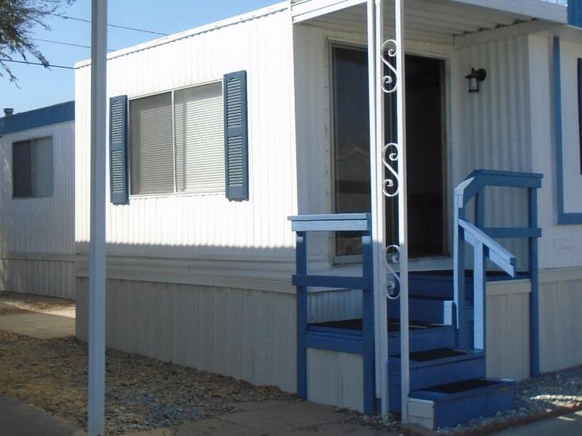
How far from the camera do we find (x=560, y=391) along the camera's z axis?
860cm

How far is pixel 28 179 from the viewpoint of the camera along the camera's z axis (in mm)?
17675

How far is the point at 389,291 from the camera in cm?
752

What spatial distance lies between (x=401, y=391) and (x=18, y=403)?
3030 mm

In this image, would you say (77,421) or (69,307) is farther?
(69,307)

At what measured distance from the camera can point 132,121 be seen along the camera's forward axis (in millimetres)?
10500

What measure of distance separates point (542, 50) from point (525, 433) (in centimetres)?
405

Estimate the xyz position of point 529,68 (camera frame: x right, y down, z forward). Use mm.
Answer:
(2342, -1475, 9254)

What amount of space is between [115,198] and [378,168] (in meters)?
4.20

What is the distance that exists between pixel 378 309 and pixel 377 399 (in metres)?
0.73

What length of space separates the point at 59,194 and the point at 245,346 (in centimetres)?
884

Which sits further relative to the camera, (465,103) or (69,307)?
(69,307)

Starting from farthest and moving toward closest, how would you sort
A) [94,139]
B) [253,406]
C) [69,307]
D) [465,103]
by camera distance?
1. [69,307]
2. [465,103]
3. [253,406]
4. [94,139]

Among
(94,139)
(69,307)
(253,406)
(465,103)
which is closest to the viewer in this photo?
(94,139)

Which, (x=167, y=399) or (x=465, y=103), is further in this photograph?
(x=465, y=103)

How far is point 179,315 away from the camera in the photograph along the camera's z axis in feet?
31.7

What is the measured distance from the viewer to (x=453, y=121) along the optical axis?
9.86 meters

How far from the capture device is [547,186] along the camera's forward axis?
9.39m

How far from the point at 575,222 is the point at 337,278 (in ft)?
10.4

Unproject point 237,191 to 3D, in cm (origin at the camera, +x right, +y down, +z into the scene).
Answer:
(-51, -26, 902)

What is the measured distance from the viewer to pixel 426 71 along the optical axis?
1001cm

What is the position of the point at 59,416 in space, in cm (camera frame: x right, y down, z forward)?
(-177, 151, 713)

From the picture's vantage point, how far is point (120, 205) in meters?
10.6
